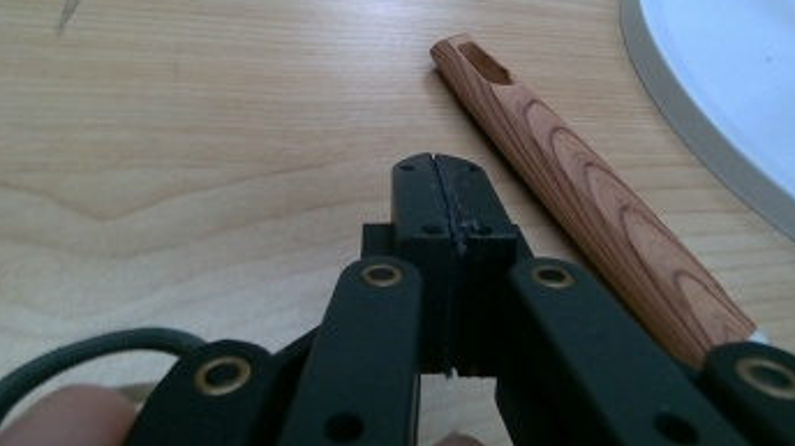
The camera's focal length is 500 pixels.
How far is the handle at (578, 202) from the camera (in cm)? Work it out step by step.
True size ~ 2.0 cm
Edge pixels: (558, 221), (613, 171)
Size in pixels = sqrt((613 - 558)**2 + (221 - 171)**2) = 74 px
Distance = focal length * true size / size in pixels = 500 * 2.0 / 74 = 13.5 cm
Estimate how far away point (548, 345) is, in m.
0.061
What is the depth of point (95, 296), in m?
0.114
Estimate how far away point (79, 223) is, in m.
0.123
